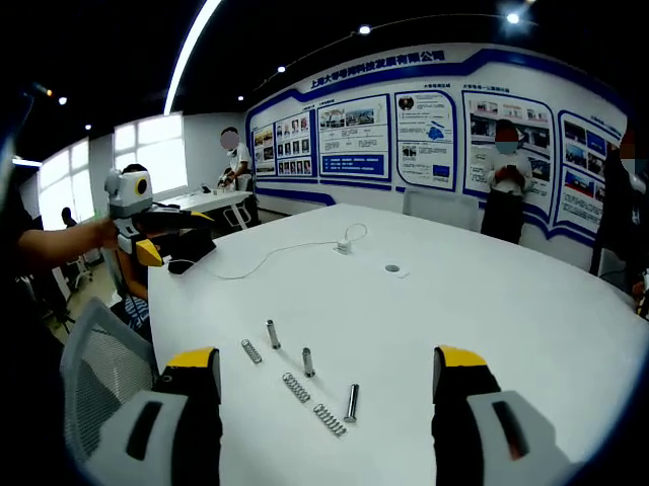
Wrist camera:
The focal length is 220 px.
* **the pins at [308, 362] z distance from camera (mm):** 267
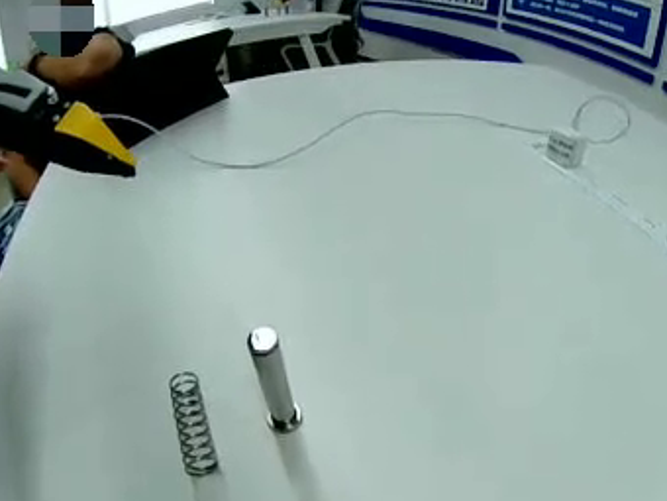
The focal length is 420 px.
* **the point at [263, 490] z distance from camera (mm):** 153
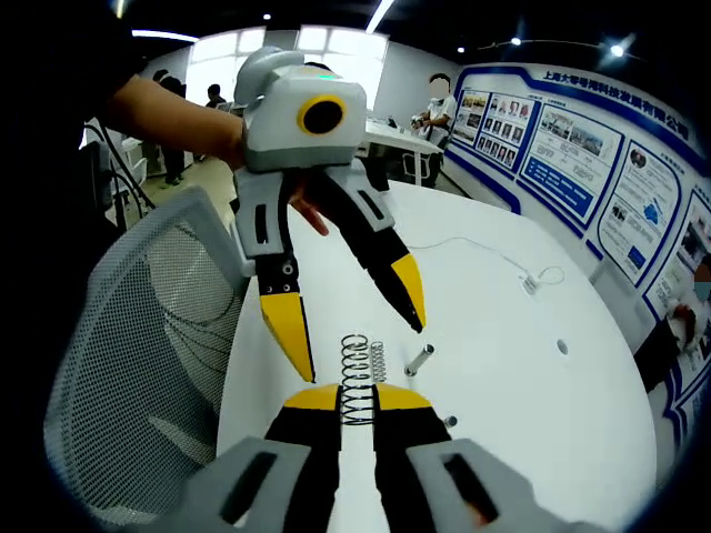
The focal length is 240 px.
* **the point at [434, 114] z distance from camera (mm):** 2202
